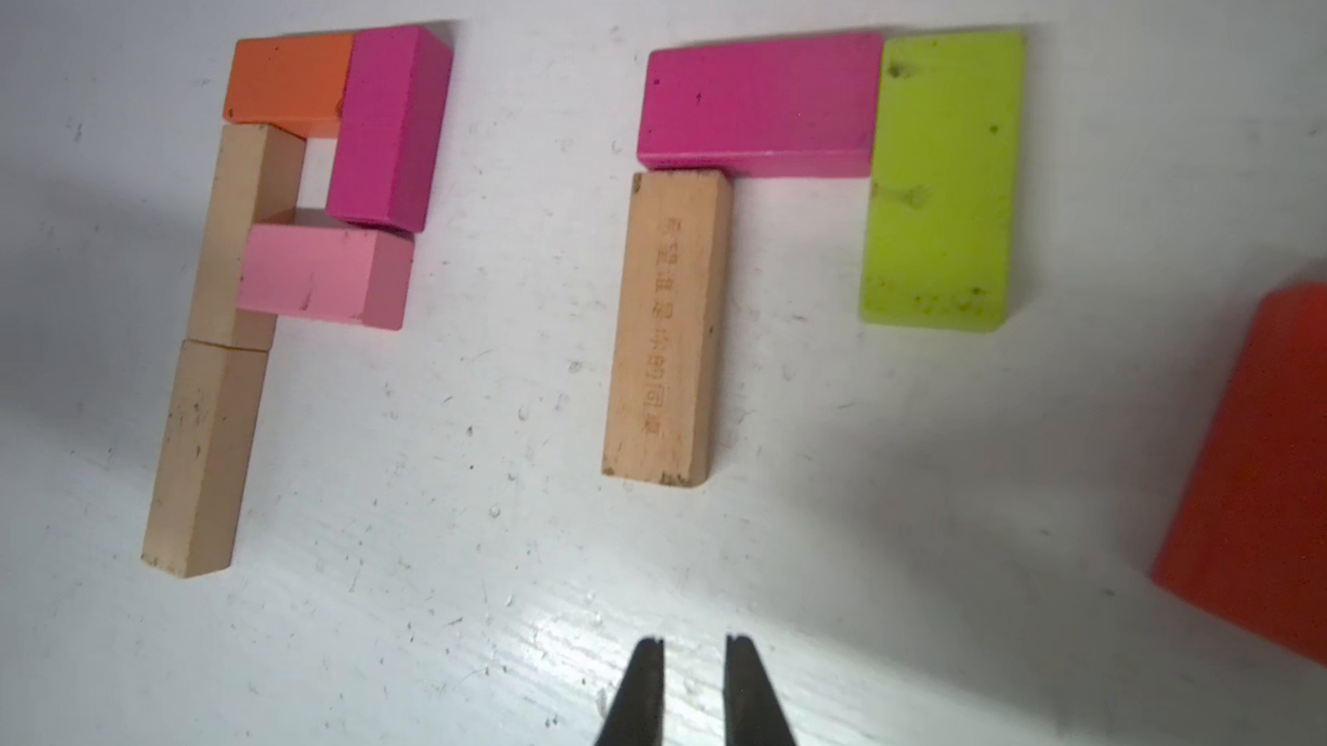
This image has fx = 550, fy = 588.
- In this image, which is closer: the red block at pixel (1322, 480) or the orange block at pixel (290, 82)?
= red block
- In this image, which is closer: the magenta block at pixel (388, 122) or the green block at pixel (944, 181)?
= green block
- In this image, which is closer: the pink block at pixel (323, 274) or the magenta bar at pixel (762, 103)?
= magenta bar
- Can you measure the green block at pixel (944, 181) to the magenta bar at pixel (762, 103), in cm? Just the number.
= 4.7
